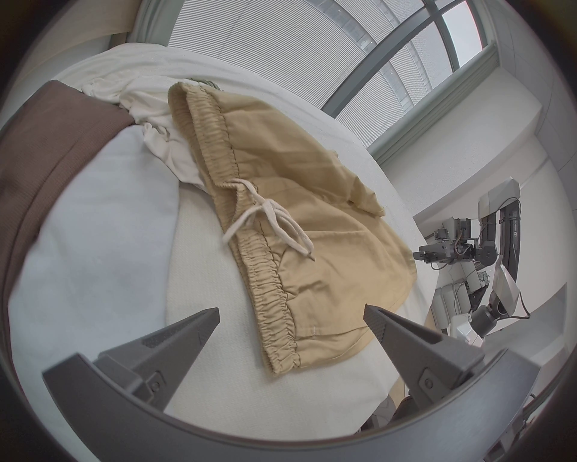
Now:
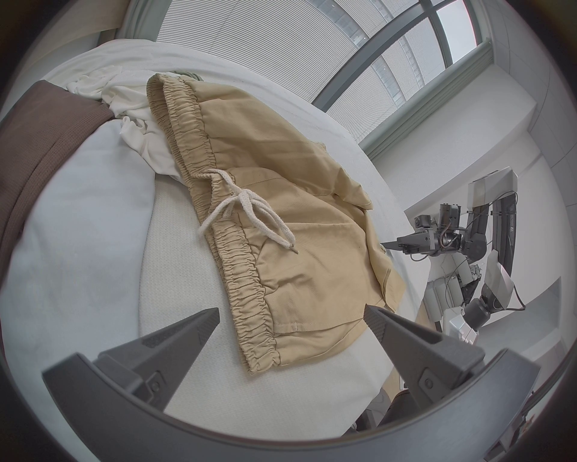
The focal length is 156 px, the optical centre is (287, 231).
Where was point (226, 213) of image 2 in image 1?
[249, 221]
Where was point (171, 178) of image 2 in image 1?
[194, 187]
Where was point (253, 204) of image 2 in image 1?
[276, 213]
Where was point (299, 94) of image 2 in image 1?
[308, 99]
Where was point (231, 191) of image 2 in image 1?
[254, 200]
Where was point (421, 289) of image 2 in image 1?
[429, 295]
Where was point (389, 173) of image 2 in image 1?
[397, 178]
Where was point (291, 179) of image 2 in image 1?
[309, 188]
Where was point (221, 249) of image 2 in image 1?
[245, 256]
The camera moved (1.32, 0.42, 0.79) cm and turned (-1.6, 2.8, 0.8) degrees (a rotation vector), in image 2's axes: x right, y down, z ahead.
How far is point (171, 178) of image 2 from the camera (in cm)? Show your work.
Match in image 1: (194, 187)
Lens distortion: too large to triangulate
Estimated depth ≈ 13.6 cm
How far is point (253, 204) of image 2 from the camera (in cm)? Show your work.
Match in image 1: (276, 213)
Lens distortion: small
Without the rotation = (276, 213) rotated by (1.6, -2.8, -0.8) degrees = (268, 209)
Parallax in x = 268 - 253 = 15 px
Pixels from centre = 268 - 287 = -19 px
Depth = (focal length * move right - pixels from centre * move ahead) / parallax = (156 * 1.32 - (-19) * 0.79) / 15 = (205.92 - (-15.01)) / 15 = 220.93 / 15 = 14.7 cm
